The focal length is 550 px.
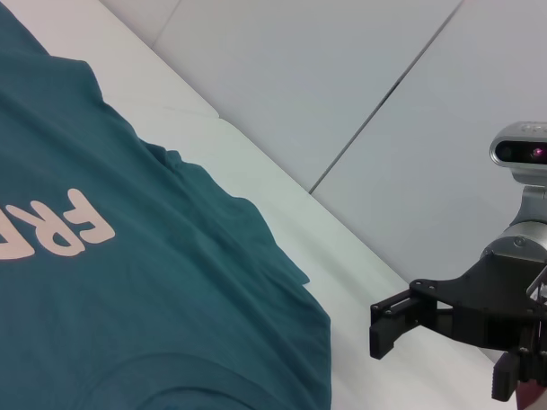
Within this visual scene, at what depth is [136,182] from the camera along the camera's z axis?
1.547 ft

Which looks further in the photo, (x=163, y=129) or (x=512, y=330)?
(x=163, y=129)

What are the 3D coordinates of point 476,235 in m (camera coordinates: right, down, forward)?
(0.285, 0.042, 0.777)

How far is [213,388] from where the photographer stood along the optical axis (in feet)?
1.081

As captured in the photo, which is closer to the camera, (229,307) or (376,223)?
(229,307)

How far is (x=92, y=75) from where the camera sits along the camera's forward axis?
1.850 ft

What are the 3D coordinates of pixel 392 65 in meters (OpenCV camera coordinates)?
(0.171, -0.202, 0.798)

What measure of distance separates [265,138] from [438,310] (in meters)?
0.551

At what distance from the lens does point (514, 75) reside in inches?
29.07

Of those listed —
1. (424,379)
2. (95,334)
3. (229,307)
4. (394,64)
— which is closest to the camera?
(95,334)

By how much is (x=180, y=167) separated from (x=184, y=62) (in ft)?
1.342

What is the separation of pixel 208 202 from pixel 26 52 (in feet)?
0.773

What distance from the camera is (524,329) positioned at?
0.336 metres

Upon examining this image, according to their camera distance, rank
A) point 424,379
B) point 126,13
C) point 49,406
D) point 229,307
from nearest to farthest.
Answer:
point 49,406
point 229,307
point 424,379
point 126,13

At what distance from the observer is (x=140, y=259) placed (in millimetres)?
393

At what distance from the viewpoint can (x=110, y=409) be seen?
269 mm

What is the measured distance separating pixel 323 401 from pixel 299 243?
263 mm

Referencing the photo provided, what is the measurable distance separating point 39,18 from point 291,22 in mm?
360

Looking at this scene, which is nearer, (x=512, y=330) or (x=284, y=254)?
(x=512, y=330)

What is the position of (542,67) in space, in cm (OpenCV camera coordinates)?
(35.0, -17.9, 72.5)

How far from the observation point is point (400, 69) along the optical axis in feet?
2.606

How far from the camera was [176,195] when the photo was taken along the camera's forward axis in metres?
0.510

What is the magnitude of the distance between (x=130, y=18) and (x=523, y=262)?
0.786 metres
